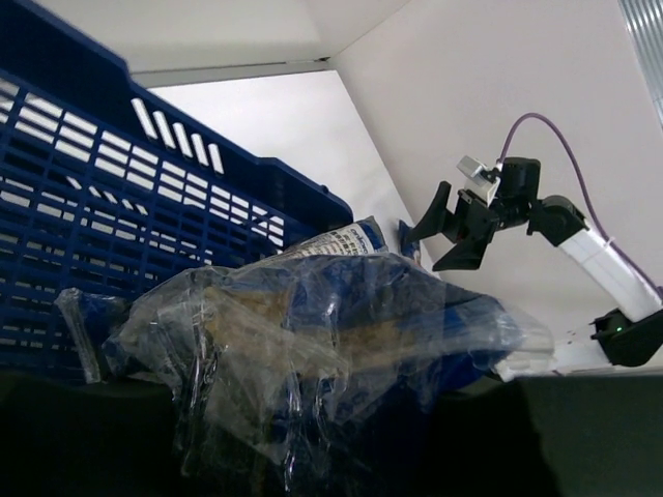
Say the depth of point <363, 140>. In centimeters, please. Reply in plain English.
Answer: Somewhere near 101.0 centimetres.
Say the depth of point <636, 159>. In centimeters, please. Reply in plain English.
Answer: Somewhere near 83.0 centimetres.
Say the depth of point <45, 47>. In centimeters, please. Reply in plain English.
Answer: Somewhere near 23.2 centimetres.
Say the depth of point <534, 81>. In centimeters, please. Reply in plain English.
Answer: Somewhere near 85.6 centimetres.
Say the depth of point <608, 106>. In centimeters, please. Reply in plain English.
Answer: Somewhere near 81.6 centimetres.
